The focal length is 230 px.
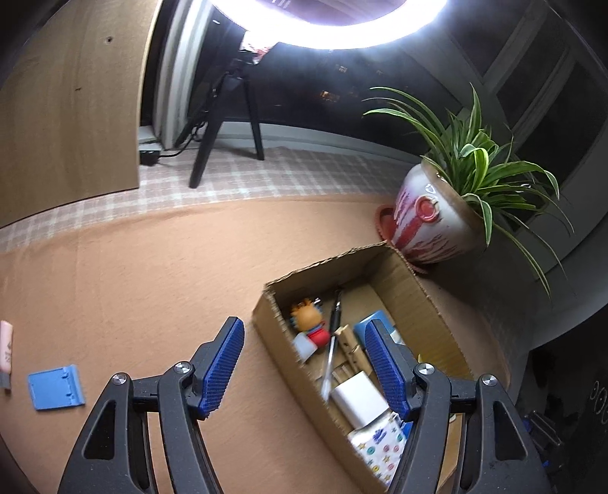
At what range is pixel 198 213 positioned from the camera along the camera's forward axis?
0.26 meters

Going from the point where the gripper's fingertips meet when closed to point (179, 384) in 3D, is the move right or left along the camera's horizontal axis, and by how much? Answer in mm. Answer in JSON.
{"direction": "left", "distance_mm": 42}

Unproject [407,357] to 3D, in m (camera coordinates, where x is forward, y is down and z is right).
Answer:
(0.083, 0.040, 0.042)

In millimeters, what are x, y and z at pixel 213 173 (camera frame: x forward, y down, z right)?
(318, -129, -140)

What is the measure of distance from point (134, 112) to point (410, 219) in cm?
39.1

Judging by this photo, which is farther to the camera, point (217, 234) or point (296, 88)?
point (296, 88)

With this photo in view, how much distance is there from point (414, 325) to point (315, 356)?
0.13m

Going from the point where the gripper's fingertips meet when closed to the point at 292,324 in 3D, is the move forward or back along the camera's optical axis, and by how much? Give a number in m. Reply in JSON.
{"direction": "forward", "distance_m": 0.094}

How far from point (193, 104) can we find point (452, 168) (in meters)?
0.41

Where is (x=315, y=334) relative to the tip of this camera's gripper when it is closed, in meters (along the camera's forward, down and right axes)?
(0.081, 0.036, 0.010)

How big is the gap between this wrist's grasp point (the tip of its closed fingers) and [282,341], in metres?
0.05

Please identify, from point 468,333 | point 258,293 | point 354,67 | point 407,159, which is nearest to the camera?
point 258,293

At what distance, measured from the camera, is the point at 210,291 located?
8.58 inches

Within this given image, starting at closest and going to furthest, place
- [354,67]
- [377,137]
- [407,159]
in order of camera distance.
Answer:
[354,67], [377,137], [407,159]

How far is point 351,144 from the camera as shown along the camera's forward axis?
1.816 ft

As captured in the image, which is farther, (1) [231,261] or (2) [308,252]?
(2) [308,252]

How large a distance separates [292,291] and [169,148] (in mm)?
320

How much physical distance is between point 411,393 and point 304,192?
346 millimetres

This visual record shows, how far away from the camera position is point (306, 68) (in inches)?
13.87

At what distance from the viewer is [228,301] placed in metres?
0.22

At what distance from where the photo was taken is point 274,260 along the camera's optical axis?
0.27 meters

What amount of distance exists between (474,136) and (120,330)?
0.44m

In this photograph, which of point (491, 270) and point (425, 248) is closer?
point (425, 248)

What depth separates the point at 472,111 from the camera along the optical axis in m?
0.19

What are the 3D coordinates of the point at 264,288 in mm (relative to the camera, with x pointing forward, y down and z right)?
(172, 22, -31)

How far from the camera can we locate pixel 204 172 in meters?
0.31

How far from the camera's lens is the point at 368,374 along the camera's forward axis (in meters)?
0.21
